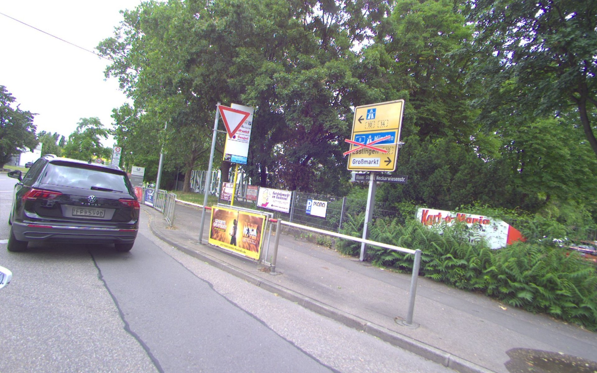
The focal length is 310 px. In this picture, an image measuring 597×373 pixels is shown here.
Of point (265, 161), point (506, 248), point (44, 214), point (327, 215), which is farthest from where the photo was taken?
point (265, 161)

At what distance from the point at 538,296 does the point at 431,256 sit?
201 centimetres

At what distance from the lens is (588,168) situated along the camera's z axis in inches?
982

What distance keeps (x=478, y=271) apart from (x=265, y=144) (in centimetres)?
1110

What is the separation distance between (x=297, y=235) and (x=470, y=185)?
5.71 meters

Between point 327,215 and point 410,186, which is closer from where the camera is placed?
point 410,186

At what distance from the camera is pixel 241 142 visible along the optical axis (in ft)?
45.7

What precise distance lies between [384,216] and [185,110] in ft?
42.7

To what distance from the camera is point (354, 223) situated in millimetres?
9107

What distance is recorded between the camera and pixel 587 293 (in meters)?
5.03

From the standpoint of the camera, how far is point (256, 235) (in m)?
6.10

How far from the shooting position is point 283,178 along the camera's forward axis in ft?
50.0

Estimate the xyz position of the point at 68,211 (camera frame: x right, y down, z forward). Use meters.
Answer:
(-3.63, 0.26, 4.83)

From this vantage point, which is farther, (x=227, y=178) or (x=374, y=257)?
(x=227, y=178)

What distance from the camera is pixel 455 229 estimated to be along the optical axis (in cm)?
669

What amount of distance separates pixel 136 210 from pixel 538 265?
7046 millimetres

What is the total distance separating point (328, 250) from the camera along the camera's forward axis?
941cm

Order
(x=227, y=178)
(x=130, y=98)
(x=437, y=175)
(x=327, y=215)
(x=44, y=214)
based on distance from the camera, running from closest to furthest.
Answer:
1. (x=44, y=214)
2. (x=437, y=175)
3. (x=327, y=215)
4. (x=227, y=178)
5. (x=130, y=98)

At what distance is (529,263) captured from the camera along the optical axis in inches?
219

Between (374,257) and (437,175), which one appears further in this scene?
(374,257)

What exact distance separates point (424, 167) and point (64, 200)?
8.09 m

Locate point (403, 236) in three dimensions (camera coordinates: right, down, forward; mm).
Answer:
(2560, 999, 7595)

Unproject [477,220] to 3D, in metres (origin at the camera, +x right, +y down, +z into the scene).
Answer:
(3.94, 0.55, 6.79)
